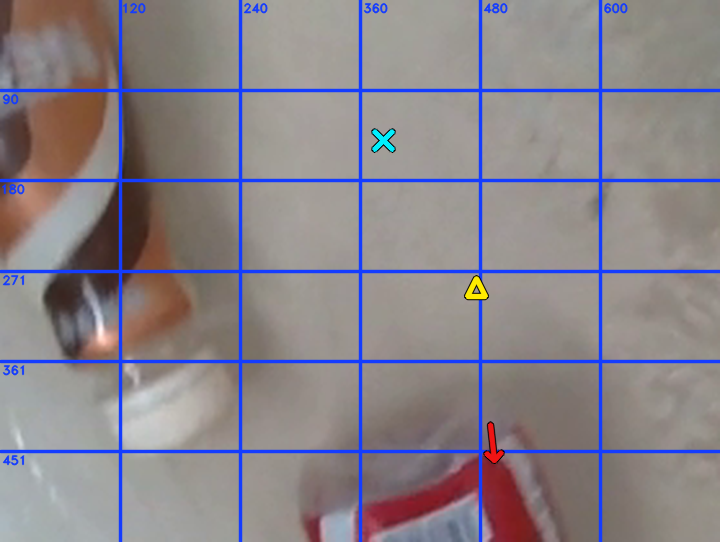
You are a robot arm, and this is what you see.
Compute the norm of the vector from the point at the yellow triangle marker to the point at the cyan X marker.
4.8 cm
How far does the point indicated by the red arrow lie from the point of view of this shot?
22.8 cm
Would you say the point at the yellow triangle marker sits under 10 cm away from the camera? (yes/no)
no
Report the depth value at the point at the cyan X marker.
28.3 cm
